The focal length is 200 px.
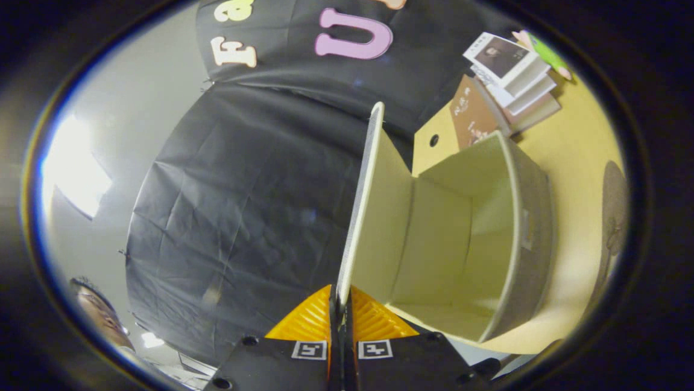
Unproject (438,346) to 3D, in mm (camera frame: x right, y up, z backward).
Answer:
(40, -71, -52)

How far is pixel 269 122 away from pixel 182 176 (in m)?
0.547

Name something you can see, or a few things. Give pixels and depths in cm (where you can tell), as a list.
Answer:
- yellow table (579, 166)
- grey storage box (534, 227)
- brown booklet (473, 114): 38.2 cm
- black cloth wall (241, 213): 75.1 cm

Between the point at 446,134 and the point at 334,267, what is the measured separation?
721mm

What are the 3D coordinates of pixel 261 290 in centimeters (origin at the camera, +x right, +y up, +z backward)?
(-34.7, -43.8, -66.5)

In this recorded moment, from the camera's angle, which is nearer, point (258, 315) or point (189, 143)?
point (258, 315)

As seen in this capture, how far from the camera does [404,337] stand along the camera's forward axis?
6.2cm

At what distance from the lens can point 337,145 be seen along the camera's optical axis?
3.184 ft

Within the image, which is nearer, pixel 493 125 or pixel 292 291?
pixel 493 125

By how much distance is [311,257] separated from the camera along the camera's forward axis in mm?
760

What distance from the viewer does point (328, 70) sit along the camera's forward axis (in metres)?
0.770

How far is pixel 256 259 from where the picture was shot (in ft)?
2.316

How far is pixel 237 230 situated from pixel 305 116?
733 millimetres

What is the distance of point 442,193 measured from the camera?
1.104 ft

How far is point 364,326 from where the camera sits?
81 millimetres

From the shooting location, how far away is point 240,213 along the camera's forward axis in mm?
750

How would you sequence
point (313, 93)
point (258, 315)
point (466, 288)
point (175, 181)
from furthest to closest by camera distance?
point (313, 93), point (175, 181), point (258, 315), point (466, 288)

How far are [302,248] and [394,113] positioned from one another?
870mm
